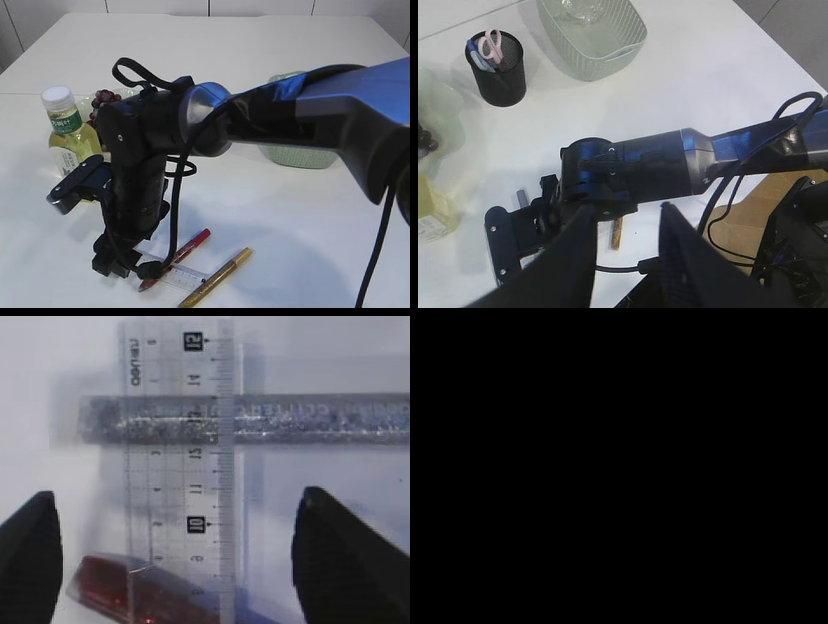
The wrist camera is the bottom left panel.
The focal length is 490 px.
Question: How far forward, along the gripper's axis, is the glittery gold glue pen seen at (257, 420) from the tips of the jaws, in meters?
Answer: 0.017

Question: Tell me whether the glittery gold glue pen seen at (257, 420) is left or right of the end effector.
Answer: right

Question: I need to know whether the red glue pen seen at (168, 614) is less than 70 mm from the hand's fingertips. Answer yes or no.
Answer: Yes.

